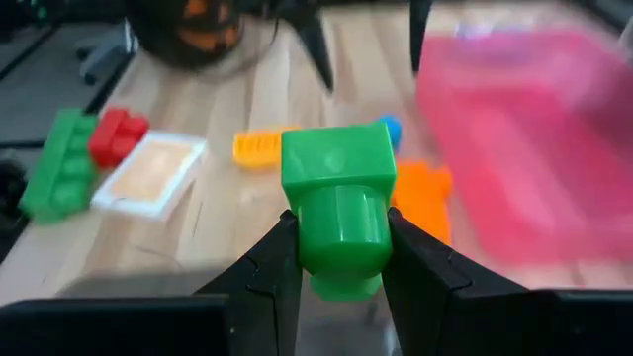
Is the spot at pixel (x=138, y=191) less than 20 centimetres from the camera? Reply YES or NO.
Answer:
NO
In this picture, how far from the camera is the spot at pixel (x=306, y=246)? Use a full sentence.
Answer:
Along the camera's viewing axis, the spot at pixel (x=306, y=246) is 8.7 centimetres out.
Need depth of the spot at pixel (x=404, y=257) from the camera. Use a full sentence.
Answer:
The spot at pixel (x=404, y=257) appears at a camera distance of 8.7 centimetres.
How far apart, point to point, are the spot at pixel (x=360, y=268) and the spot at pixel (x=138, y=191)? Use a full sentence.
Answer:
A string stretched from the spot at pixel (x=360, y=268) to the spot at pixel (x=138, y=191) would measure 25.2 centimetres.
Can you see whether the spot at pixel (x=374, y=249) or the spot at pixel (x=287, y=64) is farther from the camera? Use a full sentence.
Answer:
Between the spot at pixel (x=374, y=249) and the spot at pixel (x=287, y=64), the more distant from the lens is the spot at pixel (x=287, y=64).
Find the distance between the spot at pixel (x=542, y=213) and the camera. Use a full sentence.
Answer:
The spot at pixel (x=542, y=213) sits 27.2 centimetres from the camera.
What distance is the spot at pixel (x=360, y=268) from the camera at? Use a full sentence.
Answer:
The spot at pixel (x=360, y=268) has a depth from the camera of 8.8 centimetres.
